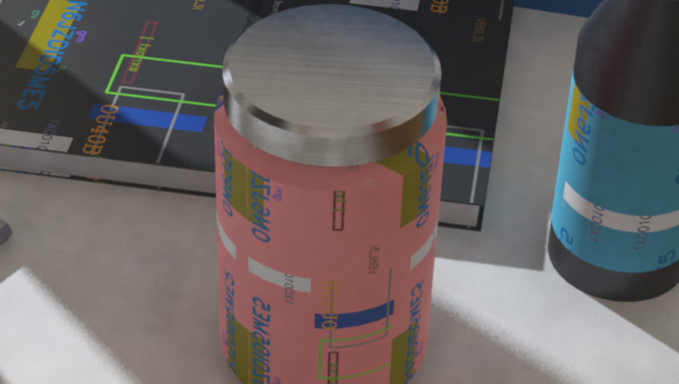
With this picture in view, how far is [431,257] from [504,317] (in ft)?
0.225

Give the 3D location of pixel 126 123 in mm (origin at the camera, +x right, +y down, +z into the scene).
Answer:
(-84, -27, 665)

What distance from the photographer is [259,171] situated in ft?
1.656

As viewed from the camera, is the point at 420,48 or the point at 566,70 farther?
the point at 566,70

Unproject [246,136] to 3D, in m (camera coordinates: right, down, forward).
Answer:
(-0.028, -0.017, 0.505)

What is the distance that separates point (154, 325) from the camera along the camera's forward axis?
60.1cm

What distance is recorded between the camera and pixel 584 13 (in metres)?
0.751

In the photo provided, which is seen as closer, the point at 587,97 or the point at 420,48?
the point at 420,48

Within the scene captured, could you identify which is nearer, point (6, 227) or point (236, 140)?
point (236, 140)

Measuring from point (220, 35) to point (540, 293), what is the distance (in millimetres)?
185

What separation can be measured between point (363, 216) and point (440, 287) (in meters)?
0.118

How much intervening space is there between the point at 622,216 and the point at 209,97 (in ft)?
0.595

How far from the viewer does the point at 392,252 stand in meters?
0.525

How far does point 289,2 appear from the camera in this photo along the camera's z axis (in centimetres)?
73.1

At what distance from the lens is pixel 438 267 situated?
0.627m

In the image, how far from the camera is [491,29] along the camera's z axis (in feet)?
2.361

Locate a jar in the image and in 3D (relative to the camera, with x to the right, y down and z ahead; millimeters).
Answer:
(327,197), at (-3, 2, 502)

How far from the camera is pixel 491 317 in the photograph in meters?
0.609
